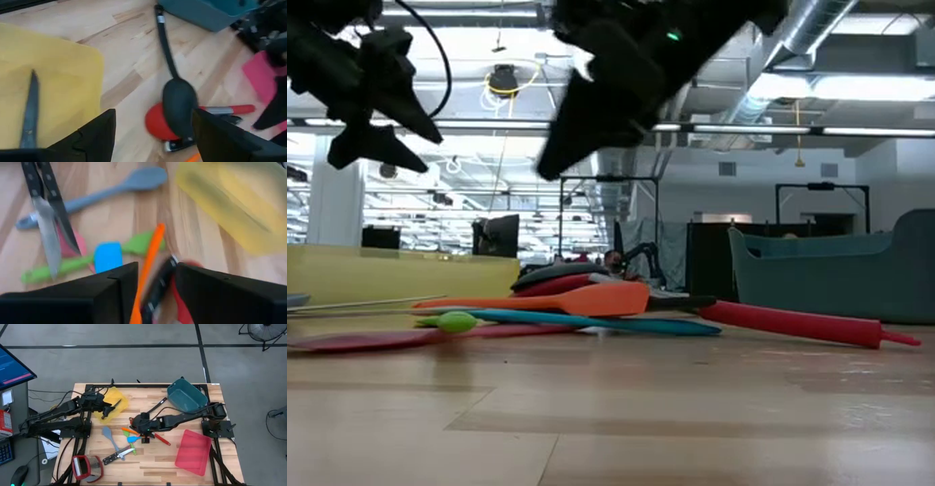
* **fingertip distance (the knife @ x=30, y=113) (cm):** 19.4
